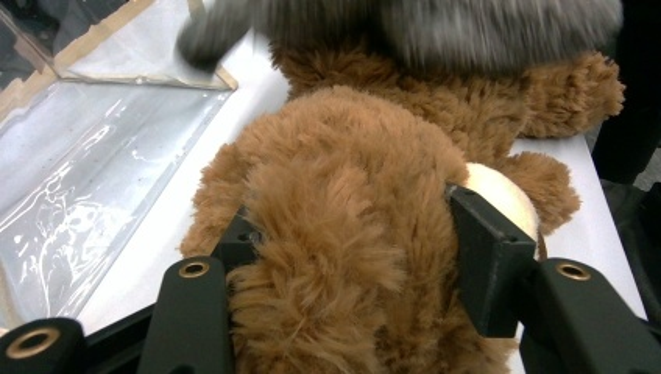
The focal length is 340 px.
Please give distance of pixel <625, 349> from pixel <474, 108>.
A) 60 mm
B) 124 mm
B
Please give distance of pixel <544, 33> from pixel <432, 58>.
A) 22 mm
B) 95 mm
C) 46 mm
C
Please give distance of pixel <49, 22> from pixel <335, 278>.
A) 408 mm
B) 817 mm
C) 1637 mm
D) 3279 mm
A
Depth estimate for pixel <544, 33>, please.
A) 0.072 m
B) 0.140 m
B
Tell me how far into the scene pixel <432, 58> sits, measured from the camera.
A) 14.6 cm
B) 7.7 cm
A
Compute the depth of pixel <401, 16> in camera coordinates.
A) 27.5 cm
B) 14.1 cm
B
